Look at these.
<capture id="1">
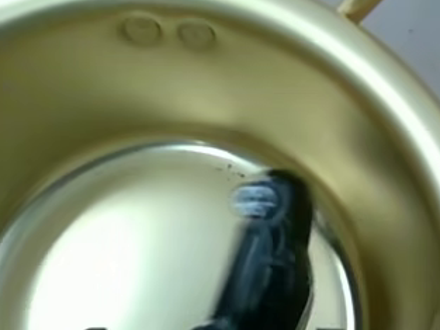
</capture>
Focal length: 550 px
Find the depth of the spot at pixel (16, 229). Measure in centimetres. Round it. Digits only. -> 19
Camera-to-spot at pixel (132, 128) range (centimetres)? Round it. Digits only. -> 19
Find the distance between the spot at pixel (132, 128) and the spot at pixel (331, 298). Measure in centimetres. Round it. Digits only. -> 9
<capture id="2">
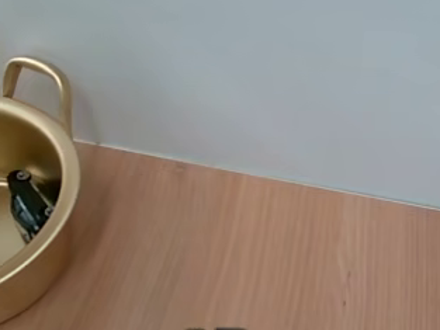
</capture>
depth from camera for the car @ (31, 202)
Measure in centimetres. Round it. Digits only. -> 37
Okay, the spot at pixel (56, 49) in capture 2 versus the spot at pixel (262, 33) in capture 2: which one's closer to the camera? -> spot at pixel (262, 33) in capture 2
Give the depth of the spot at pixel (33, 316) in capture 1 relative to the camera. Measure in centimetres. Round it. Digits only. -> 18
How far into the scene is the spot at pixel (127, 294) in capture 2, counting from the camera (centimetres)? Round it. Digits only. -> 37
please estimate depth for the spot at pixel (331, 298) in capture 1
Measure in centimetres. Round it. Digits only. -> 17
